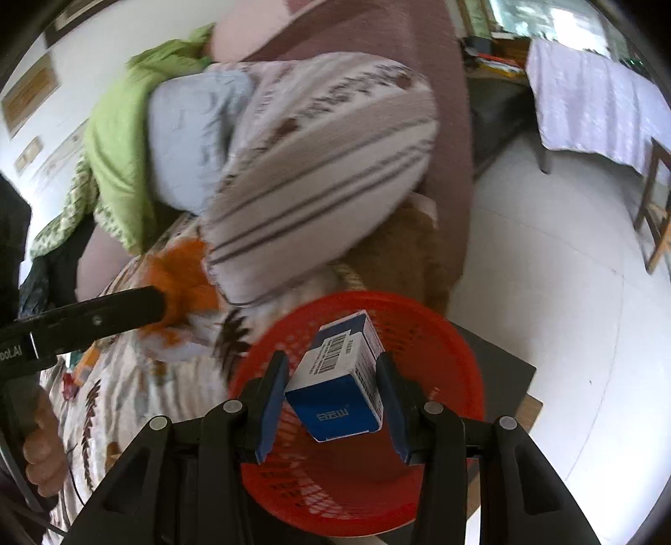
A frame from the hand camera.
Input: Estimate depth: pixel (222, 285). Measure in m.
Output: 0.249 m
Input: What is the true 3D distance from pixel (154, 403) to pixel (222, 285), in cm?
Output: 18.5 cm
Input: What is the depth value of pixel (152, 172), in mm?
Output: 504 mm
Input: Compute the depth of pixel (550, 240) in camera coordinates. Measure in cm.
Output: 67.3 cm
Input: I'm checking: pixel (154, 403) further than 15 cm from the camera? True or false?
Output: true
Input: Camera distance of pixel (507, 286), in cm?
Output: 64.0 cm
